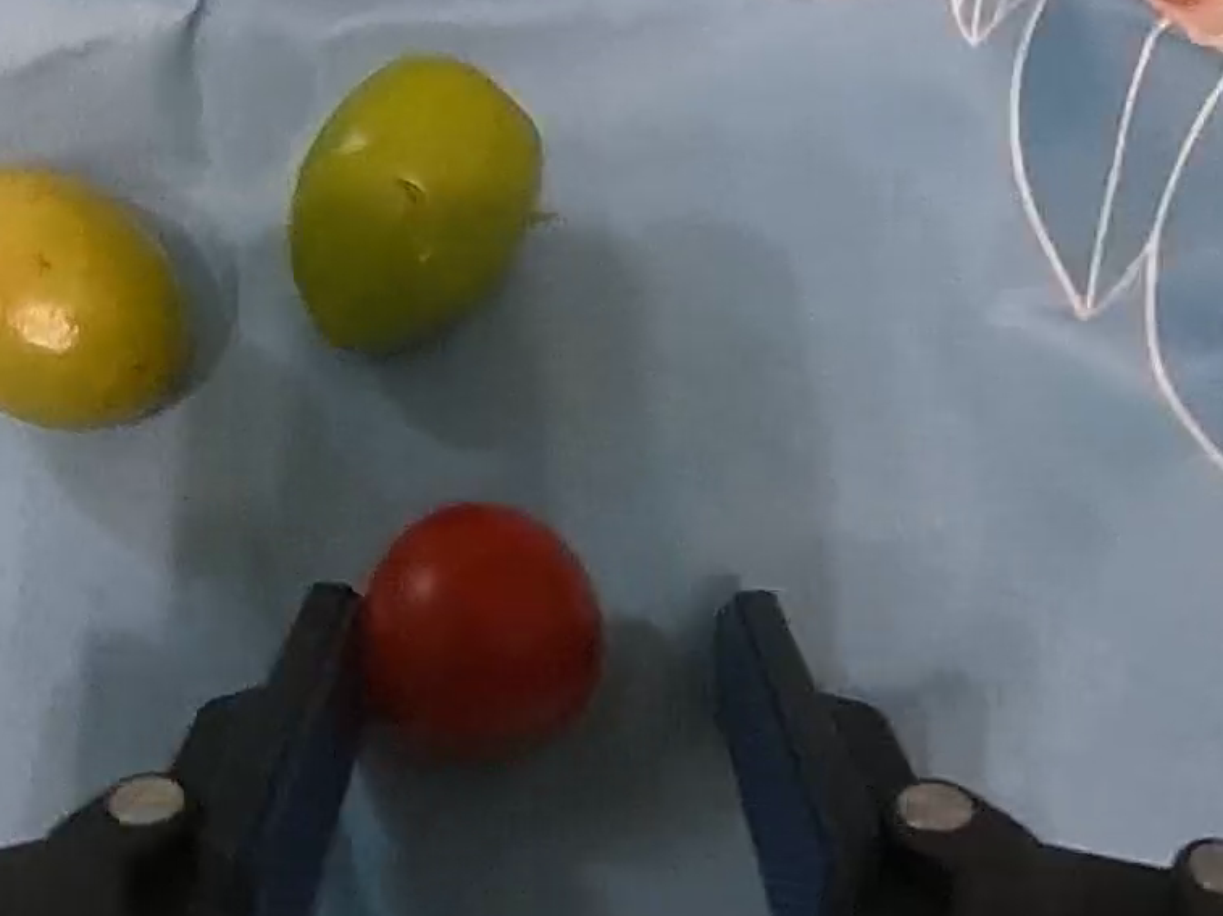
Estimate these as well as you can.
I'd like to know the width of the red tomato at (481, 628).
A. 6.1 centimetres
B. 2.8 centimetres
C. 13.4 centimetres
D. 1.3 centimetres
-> B
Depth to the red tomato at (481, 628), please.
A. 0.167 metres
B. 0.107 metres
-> B
